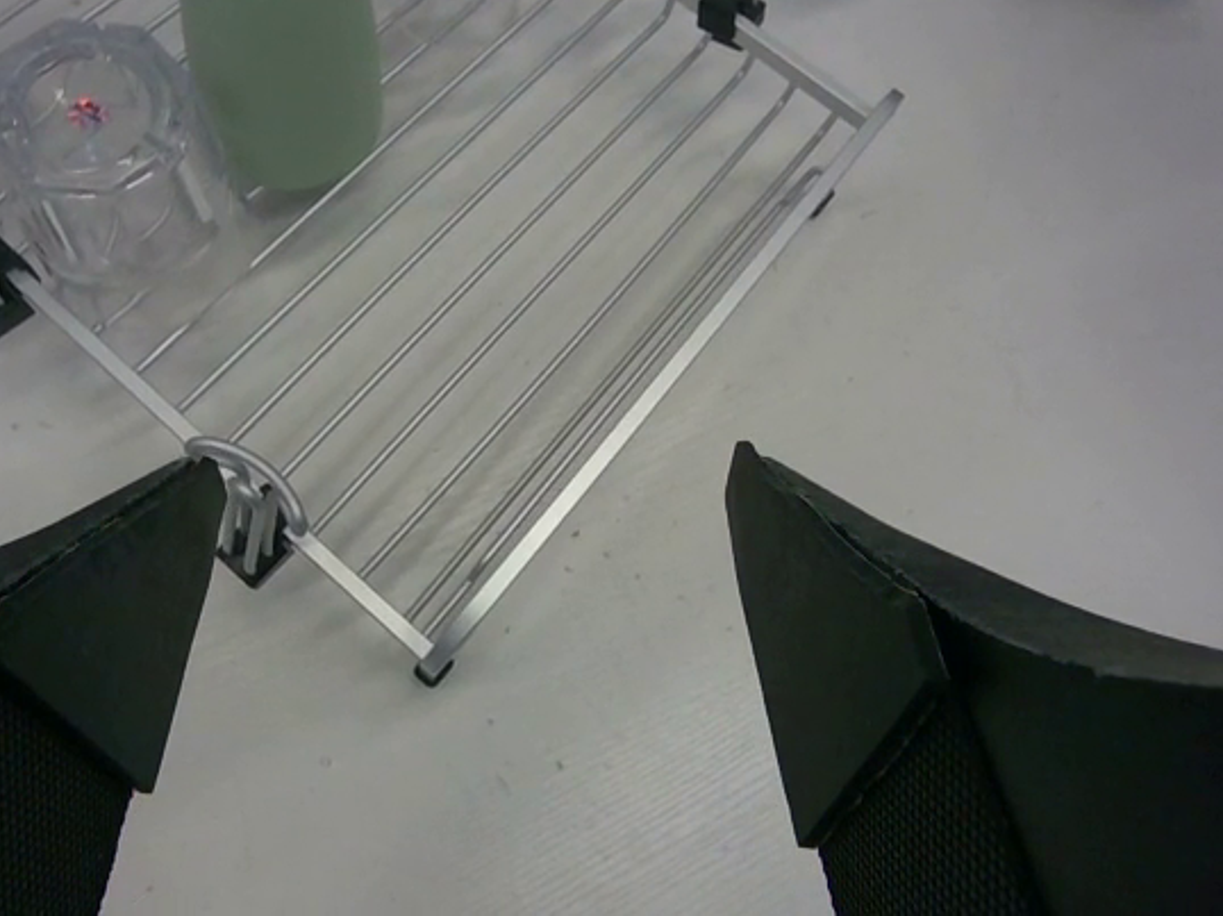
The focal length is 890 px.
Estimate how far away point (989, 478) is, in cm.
41.5
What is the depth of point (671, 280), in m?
0.43
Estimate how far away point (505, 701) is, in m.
0.36
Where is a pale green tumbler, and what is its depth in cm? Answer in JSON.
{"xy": [283, 23], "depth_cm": 29.1}
